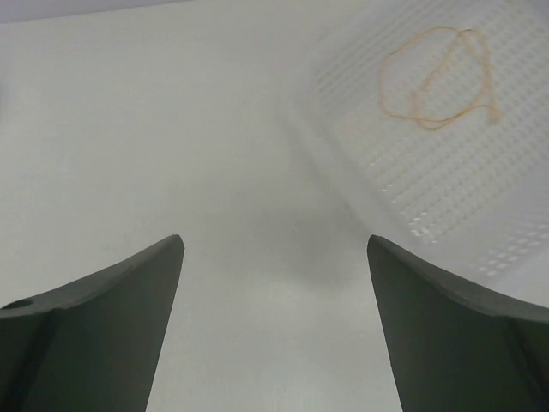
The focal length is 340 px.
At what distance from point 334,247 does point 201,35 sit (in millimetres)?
345

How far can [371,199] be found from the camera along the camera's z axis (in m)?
0.394

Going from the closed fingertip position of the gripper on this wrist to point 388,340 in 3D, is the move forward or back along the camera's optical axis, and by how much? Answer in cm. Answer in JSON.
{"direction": "back", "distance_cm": 2.4}

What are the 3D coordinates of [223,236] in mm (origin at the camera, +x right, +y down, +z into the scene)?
(-65, 32, 416)

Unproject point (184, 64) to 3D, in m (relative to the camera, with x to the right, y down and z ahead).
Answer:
(-0.127, -0.203, 0.463)

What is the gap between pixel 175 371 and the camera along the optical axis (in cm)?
39.7

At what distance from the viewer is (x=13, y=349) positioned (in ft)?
0.184

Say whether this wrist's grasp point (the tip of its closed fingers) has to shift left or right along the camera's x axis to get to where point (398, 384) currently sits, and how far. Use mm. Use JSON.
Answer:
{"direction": "right", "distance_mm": 45}

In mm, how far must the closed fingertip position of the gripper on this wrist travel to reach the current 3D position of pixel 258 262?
259

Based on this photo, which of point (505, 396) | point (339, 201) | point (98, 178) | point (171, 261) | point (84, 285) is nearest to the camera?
point (505, 396)

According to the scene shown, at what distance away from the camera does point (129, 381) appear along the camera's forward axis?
0.099 metres

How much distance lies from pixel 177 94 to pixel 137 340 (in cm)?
41.6

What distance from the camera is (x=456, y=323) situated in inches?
3.05

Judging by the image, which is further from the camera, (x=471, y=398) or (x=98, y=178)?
(x=98, y=178)

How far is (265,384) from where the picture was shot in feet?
1.246

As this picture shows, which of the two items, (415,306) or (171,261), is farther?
(171,261)

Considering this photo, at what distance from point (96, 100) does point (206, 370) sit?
1.301ft

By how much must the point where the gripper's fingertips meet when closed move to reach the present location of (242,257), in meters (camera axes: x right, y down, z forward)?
(-0.039, 0.039, 0.258)

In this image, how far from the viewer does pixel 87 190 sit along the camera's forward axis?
0.455 m

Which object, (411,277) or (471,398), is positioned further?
(411,277)

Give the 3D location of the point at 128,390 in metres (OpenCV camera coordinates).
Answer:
(-0.044, 0.053, 0.099)

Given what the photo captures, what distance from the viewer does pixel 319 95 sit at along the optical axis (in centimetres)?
42.5

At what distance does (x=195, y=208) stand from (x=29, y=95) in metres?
0.322

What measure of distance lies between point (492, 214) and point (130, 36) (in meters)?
0.534

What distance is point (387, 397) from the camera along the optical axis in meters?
0.359

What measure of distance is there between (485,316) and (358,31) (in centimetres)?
44.8

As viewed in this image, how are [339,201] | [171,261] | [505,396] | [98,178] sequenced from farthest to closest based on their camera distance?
1. [98,178]
2. [339,201]
3. [171,261]
4. [505,396]
